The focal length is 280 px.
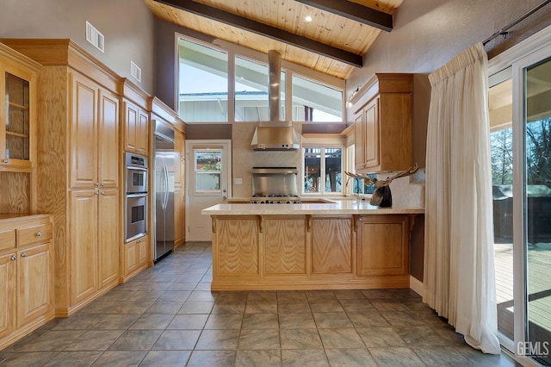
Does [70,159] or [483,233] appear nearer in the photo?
[483,233]

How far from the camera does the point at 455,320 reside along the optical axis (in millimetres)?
2191

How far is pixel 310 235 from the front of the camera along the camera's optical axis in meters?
3.07

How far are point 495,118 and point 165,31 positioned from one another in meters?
5.80

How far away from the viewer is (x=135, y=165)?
3568 millimetres

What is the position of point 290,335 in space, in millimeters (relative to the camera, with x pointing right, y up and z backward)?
(114, -1151, -2123)

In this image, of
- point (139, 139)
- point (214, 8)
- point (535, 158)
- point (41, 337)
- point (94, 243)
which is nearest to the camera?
point (535, 158)

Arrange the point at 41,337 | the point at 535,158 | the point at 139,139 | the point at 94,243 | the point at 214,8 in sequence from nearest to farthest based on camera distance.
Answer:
the point at 535,158
the point at 41,337
the point at 94,243
the point at 139,139
the point at 214,8

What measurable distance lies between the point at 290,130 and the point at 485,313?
4.04 meters

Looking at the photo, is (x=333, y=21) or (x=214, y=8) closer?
(x=333, y=21)

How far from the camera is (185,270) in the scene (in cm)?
375

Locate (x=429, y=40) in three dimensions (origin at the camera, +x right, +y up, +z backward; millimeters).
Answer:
(1511, 1401, -2756)

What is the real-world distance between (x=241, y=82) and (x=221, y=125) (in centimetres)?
101

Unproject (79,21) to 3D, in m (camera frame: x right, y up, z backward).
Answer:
(-2.21, 1.83, -3.16)

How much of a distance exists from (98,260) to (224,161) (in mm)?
3285

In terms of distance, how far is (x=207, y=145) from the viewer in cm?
581

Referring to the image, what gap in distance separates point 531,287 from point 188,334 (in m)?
2.36

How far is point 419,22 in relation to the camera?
292 centimetres

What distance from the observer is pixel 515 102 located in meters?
1.83

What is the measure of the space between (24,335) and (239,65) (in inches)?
211

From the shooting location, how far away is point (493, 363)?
1793 mm

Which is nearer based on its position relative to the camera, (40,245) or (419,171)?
(40,245)

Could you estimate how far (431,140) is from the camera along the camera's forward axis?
2486 mm
